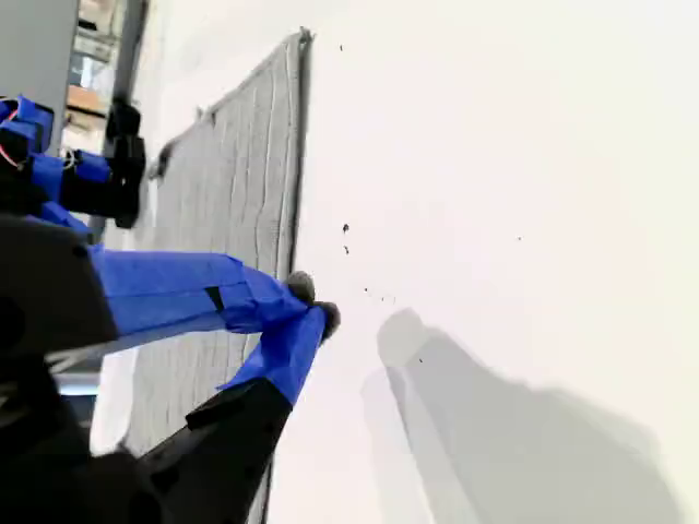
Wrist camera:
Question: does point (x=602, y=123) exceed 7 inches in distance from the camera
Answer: Nope

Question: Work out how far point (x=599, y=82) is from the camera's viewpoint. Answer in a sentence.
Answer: The distance between the lens and point (x=599, y=82) is 0.10 meters.

